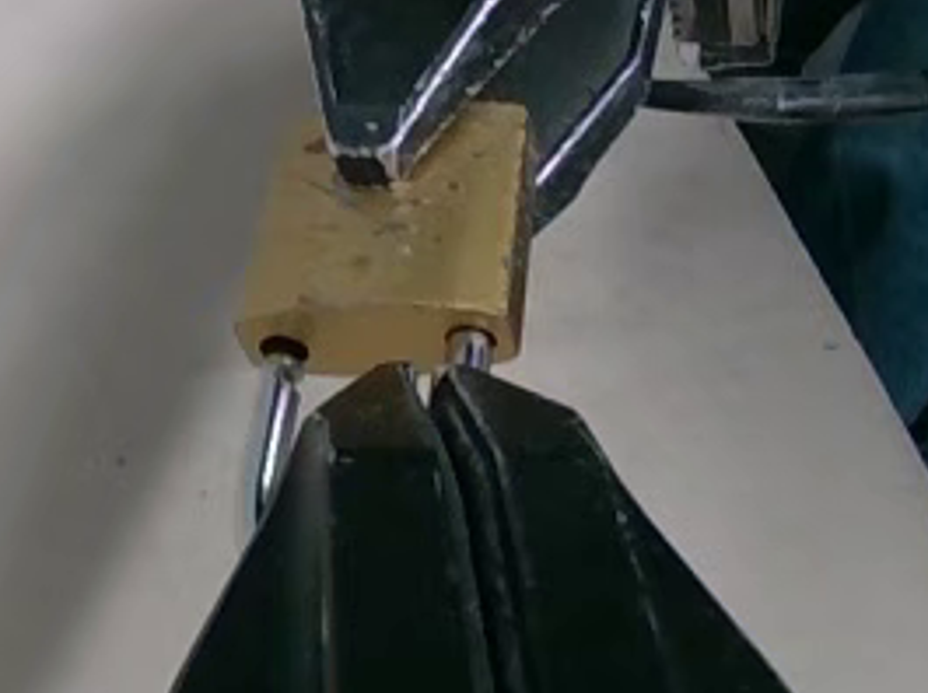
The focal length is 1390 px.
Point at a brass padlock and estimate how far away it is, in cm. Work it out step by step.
Position in the image: (386, 250)
Edges: (238, 316), (522, 305)
Size in pixels = sqrt((522 - 238)**2 + (316 - 305)**2) = 284 px
Physical size ~ 2.3 cm
Distance from the camera = focal length * physical size / size in pixels = 1390 * 2.3 / 284 = 11.3 cm
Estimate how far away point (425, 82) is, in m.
0.112
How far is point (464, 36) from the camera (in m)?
0.113
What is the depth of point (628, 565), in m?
0.072
